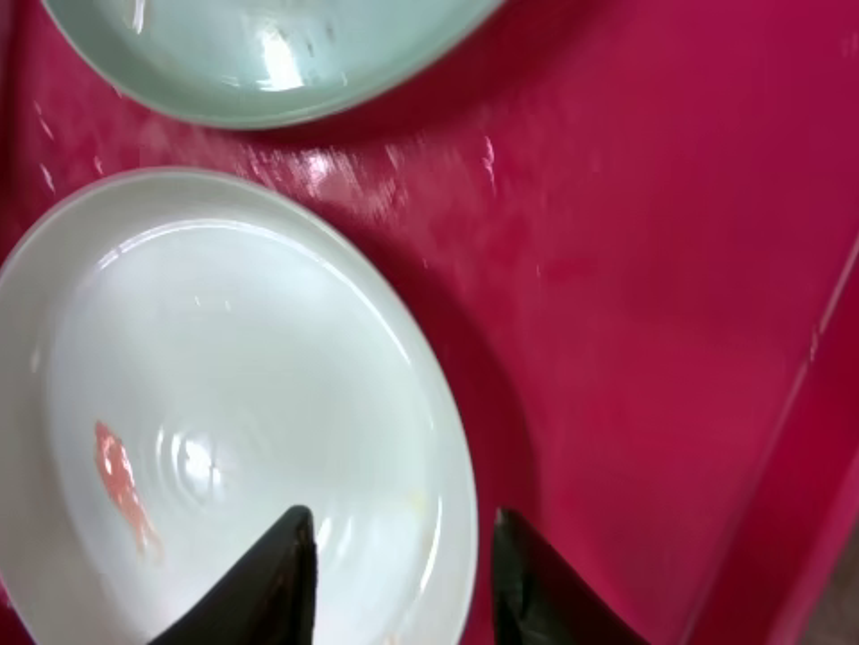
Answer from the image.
In the picture, is moving to the red tray near (652, 197) from the centre a move towards or away from the right edge?
a: away from b: towards
b
Pulling the white plate near (195, 323) toward the side edge of the photo it's farthest from: left or right?
a: left b: right
b
